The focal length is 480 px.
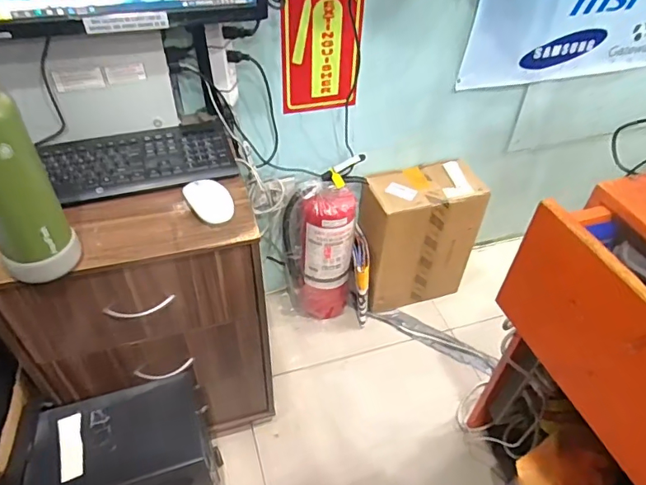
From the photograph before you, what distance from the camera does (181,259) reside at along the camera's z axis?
740mm

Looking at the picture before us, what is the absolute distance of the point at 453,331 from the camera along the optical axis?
1.38 metres

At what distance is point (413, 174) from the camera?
1.26m

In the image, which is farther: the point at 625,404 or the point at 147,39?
the point at 147,39

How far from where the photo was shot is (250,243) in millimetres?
747

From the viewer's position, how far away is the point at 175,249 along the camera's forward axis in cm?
72.3

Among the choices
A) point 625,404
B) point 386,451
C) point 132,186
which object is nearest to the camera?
point 625,404

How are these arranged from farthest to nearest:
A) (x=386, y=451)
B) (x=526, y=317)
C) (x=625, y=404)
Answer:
(x=386, y=451)
(x=526, y=317)
(x=625, y=404)

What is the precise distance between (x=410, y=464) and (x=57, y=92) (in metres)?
1.05

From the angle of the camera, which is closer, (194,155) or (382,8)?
(194,155)

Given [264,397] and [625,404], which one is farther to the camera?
[264,397]

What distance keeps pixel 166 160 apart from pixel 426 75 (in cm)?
64.7

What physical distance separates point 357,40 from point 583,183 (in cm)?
83.7

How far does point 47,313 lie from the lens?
28.81 inches

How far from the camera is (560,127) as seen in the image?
1.39 metres

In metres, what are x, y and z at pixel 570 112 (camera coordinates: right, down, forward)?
(0.706, -0.370, 1.366)

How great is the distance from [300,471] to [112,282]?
641mm

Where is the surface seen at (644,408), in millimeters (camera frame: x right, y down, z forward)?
(356, 184, 531)

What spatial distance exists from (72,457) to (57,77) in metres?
0.62

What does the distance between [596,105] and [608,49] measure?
0.20 metres

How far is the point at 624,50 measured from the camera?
4.155ft

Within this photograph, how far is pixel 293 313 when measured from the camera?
137.8cm

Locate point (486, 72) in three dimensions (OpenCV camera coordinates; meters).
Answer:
(0.398, -0.415, 1.168)
